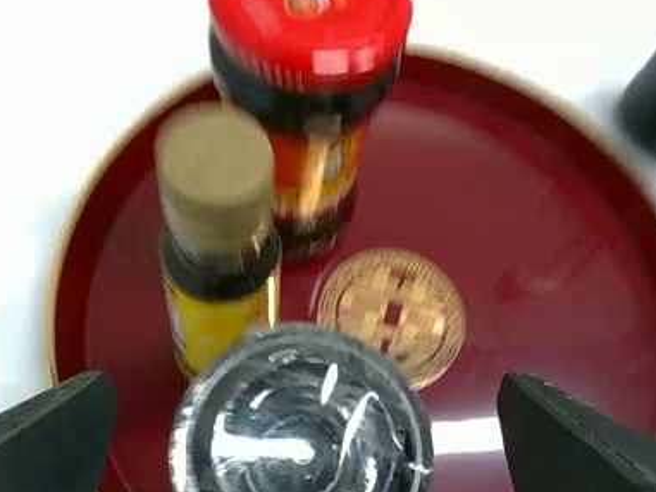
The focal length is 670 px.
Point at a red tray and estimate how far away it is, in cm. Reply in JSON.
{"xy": [572, 291], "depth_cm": 33.8}
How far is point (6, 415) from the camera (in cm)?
11.5
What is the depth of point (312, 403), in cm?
16.5
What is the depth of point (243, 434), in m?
0.160
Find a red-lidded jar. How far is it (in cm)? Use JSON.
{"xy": [309, 2], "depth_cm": 20.8}
